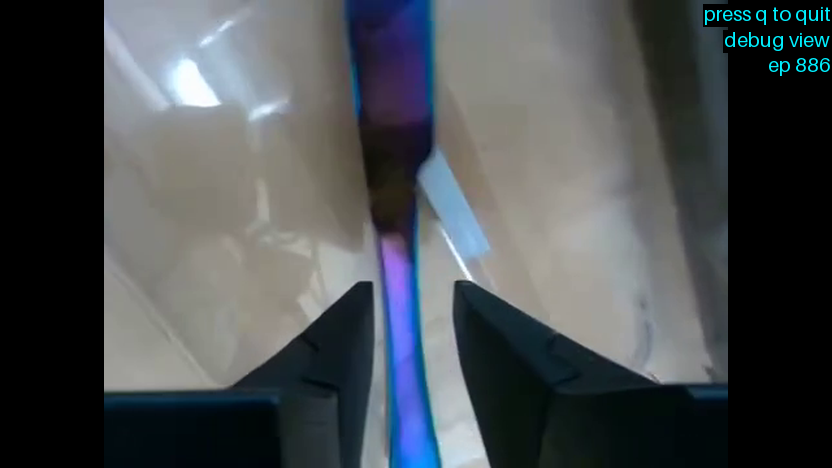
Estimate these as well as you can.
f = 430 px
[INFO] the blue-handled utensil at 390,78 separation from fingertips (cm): 6
